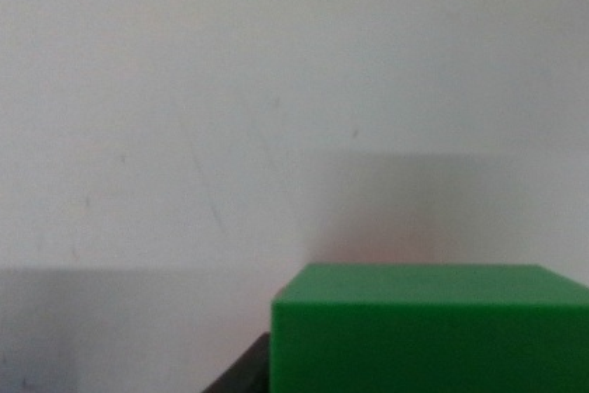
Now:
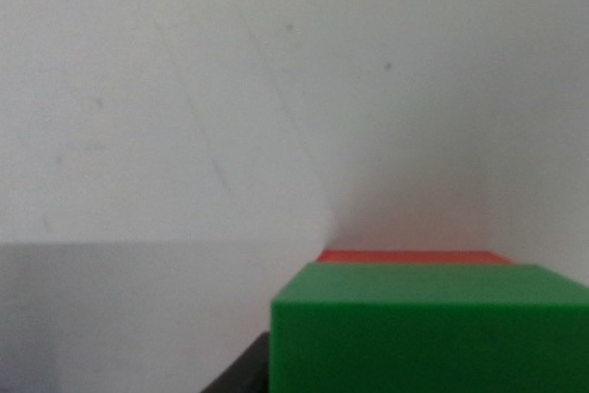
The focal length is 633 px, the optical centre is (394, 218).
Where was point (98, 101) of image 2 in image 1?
[122, 156]
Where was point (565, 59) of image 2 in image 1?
[498, 130]
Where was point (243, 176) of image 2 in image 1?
[235, 218]
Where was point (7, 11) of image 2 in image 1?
[52, 83]
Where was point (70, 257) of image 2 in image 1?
[92, 281]
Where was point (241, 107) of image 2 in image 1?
[236, 163]
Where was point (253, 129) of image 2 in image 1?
[244, 181]
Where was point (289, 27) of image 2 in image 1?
[277, 100]
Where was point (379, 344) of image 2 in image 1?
moved
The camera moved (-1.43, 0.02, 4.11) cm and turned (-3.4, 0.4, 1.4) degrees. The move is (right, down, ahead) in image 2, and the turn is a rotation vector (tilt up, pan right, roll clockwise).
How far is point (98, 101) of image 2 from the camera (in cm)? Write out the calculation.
Same point in image 1: (122, 156)
Lens distortion: small
Without the rotation = (122, 156) rotated by (3.4, -0.4, -1.4) degrees = (113, 124)
Shift in y = 124 - 101 = 23 px
Pixels from centre = 124 - 218 = -94 px
Depth = (focal length × move down - pixels from centre × move ahead) / shift = (633 × 0.02 - (-94) × 4.11) / 23 = (12.66 - (-386.34)) / 23 = 399 / 23 = 17.3 cm
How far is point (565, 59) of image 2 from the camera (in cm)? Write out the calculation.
Same point in image 1: (498, 130)
Lens distortion: small
Without the rotation = (498, 130) rotated by (3.4, -0.4, -1.4) degrees = (492, 89)
Shift in x = 492 - 565 = -73 px
Pixels from centre = 492 - 394 = 98 px
Depth = (focal length × move right - pixels from centre × move ahead) / shift = (633 × (-1.43) - 98 × 4.11) / (-73) = (-905.19 - 402.78) / (-73) = -1307.97 / (-73) = 17.9 cm
